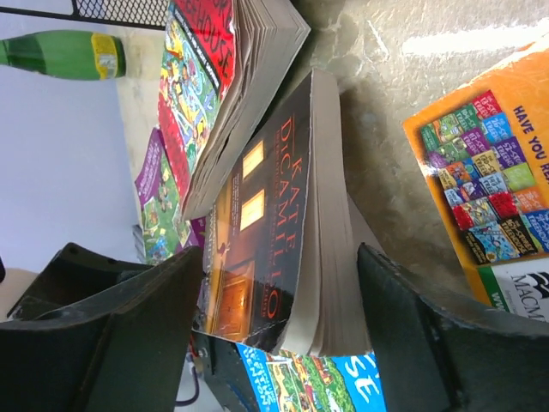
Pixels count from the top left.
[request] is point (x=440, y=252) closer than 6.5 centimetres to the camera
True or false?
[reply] false
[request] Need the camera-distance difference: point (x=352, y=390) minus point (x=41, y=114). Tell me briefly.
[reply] Around -39.4 centimetres, I think.
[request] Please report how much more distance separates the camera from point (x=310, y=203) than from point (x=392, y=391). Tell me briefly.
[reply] 3.5 centimetres.
